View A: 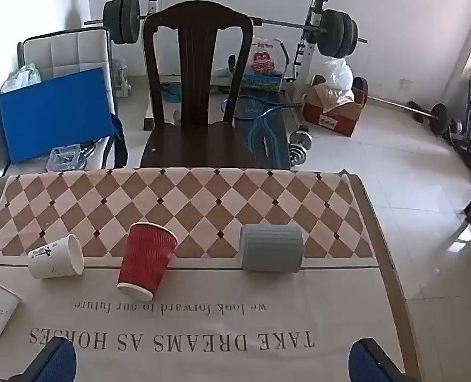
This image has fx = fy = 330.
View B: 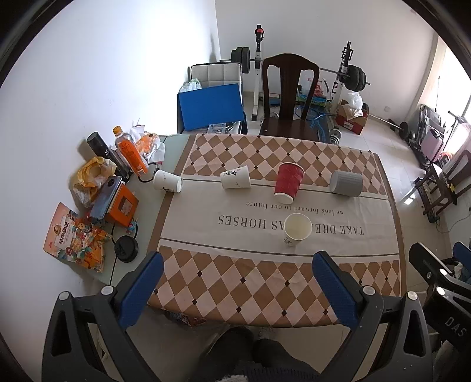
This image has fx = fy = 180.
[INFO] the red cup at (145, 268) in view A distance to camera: 50 cm
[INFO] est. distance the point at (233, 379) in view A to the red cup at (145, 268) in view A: 23 cm
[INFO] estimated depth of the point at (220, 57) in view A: 224 cm
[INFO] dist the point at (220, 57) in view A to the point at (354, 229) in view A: 190 cm
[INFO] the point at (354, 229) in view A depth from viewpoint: 69 cm
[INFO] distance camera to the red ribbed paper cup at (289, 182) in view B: 53 cm
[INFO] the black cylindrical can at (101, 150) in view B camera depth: 49 cm
